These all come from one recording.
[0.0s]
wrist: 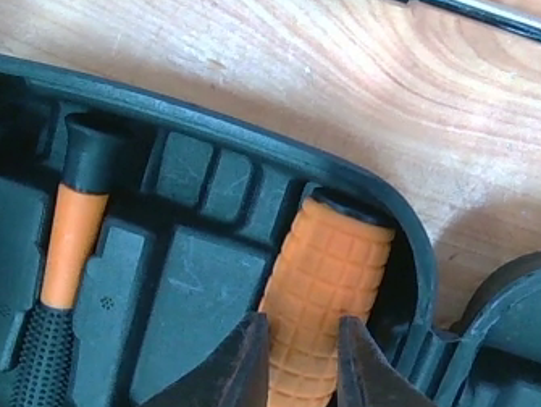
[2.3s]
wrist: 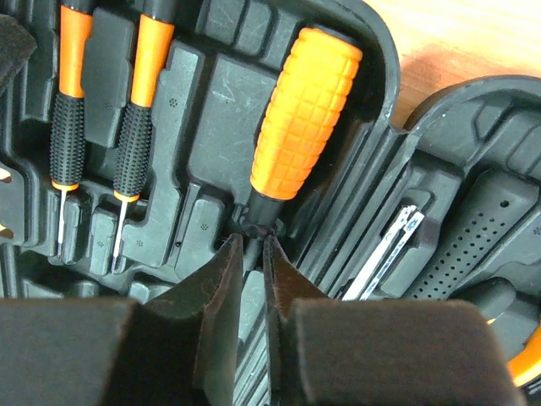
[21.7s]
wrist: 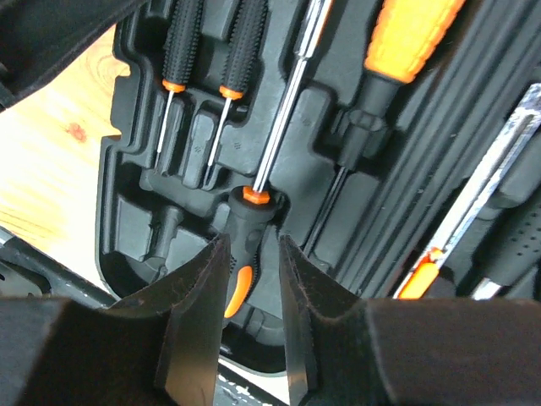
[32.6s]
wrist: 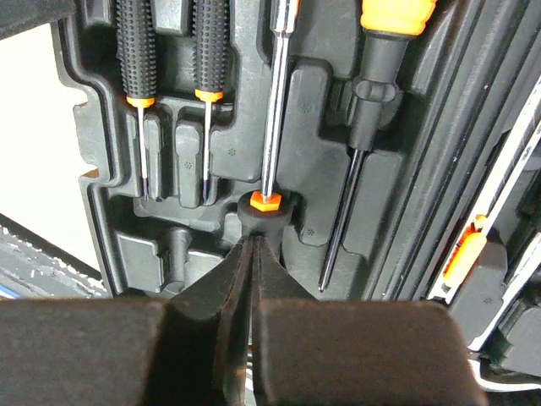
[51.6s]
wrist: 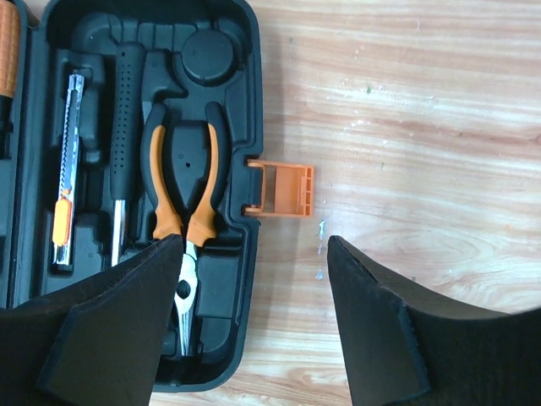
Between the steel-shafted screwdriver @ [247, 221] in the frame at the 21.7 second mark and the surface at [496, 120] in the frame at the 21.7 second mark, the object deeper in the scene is the steel-shafted screwdriver @ [247, 221] in the frame at the 21.7 second mark.
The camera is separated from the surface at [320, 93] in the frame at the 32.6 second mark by 0.120 m.
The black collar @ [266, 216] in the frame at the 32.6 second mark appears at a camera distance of 0.142 m.
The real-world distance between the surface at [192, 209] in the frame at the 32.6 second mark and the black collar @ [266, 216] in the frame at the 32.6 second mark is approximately 0.051 m.
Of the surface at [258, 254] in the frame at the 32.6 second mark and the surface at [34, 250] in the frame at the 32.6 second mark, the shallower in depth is the surface at [258, 254] in the frame at the 32.6 second mark.
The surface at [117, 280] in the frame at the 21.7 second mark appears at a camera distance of 0.214 m.
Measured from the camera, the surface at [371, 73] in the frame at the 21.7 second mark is 0.133 m away.
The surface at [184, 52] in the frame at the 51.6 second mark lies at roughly 0.219 m from the camera.
